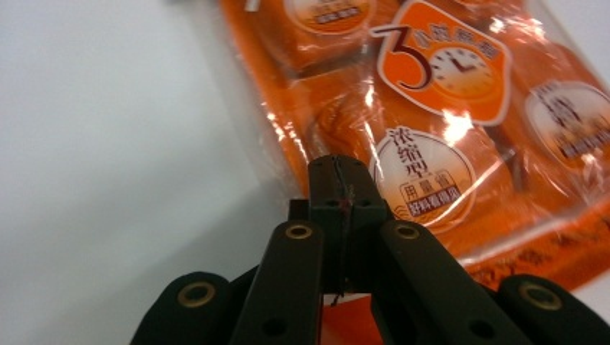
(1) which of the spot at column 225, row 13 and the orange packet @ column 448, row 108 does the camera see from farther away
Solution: The spot at column 225, row 13
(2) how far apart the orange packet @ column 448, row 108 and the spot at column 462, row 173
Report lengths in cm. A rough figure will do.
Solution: 2 centimetres
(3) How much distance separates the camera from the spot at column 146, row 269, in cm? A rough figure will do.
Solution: 10 centimetres
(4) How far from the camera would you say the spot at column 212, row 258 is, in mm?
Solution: 107 millimetres
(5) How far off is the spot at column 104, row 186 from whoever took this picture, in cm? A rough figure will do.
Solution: 11 centimetres
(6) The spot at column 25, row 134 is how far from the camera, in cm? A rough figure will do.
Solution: 12 centimetres
